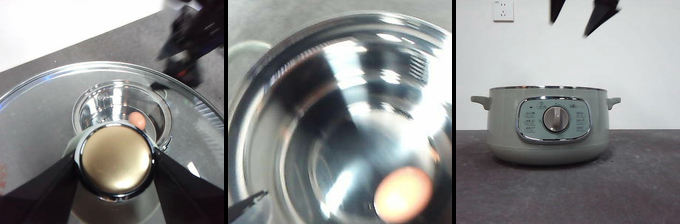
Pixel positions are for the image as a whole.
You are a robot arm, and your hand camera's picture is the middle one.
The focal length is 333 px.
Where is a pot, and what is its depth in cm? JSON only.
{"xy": [237, 128], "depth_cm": 27.0}
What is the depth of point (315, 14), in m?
0.427
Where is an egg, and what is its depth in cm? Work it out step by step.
Position in the image: (401, 193)
Edges: (378, 216), (427, 174)
Size in the image = √((427 − 378)² + (216 − 174)²) = 65 px
Physical size ≈ 6.6 cm
Depth = focal length × physical size ÷ size in the image = 333 × 6.6 ÷ 65 = 33.8 cm
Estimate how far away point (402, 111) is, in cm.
34.7
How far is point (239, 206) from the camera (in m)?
0.110
